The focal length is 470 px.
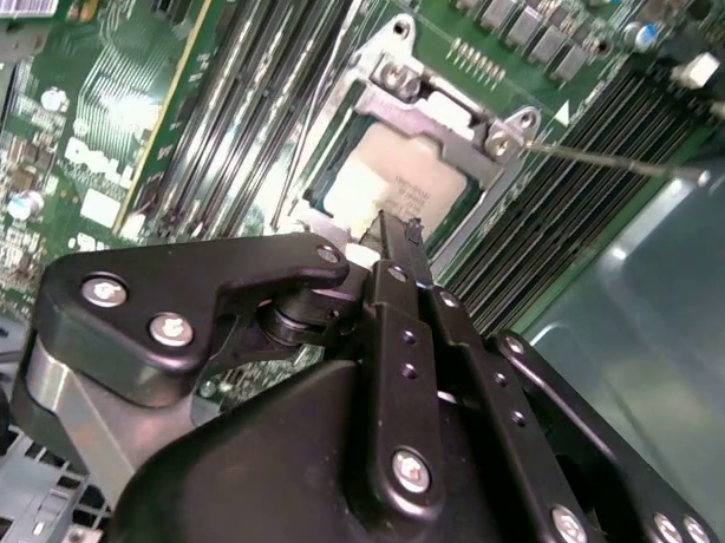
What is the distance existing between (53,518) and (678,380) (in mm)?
264

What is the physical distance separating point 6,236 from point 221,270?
0.517ft

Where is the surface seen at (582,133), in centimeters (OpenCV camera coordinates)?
(8.1, -5.1, 17.2)

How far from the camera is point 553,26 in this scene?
152 millimetres

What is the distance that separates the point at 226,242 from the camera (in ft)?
0.317

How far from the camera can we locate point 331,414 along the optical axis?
75 mm

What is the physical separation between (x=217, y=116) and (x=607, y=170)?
14.7cm

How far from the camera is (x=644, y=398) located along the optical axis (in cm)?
15.3

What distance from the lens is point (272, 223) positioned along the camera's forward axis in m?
0.186

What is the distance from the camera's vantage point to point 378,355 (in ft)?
0.275

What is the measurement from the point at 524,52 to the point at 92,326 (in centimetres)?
15.7

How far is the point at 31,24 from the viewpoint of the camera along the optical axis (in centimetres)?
12.3

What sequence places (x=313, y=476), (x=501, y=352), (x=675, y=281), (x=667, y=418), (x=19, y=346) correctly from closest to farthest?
(x=313, y=476)
(x=501, y=352)
(x=667, y=418)
(x=675, y=281)
(x=19, y=346)

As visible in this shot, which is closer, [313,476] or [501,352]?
[313,476]

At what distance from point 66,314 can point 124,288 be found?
10 millimetres

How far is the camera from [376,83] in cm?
16.0

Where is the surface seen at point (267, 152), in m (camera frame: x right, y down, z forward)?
(-0.035, -0.044, 0.172)

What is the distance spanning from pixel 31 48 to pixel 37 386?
0.110 meters

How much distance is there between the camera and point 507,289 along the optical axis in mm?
203

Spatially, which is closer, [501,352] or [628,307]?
[501,352]

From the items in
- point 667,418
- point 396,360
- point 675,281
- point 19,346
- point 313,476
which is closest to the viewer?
point 313,476

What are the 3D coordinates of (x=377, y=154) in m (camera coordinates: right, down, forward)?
(0.005, -0.042, 0.168)

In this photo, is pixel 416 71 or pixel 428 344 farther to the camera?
pixel 416 71
